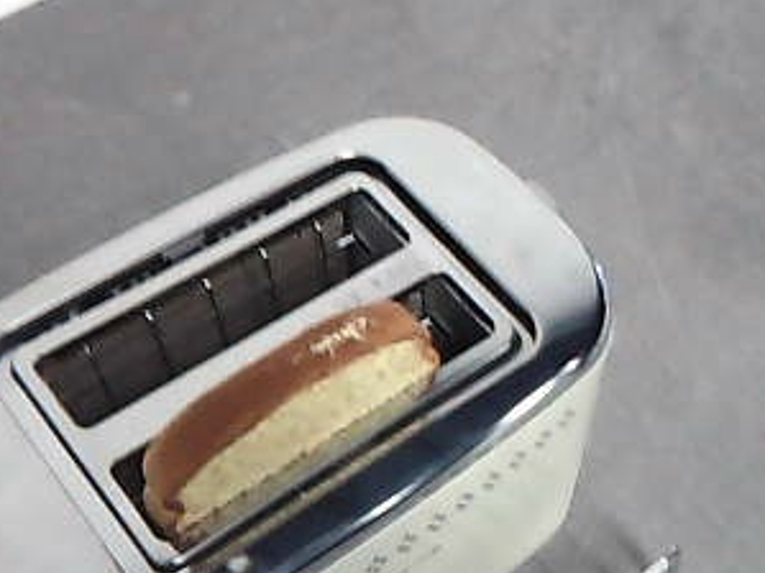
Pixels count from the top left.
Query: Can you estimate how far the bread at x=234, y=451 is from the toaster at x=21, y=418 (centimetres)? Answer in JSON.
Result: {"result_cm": 9.4}
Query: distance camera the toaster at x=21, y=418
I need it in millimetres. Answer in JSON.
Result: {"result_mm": 399}
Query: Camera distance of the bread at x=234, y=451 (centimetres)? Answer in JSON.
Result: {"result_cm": 35.6}
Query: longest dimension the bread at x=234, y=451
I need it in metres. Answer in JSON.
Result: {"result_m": 0.104}
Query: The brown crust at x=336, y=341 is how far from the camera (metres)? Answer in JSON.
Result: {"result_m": 0.366}
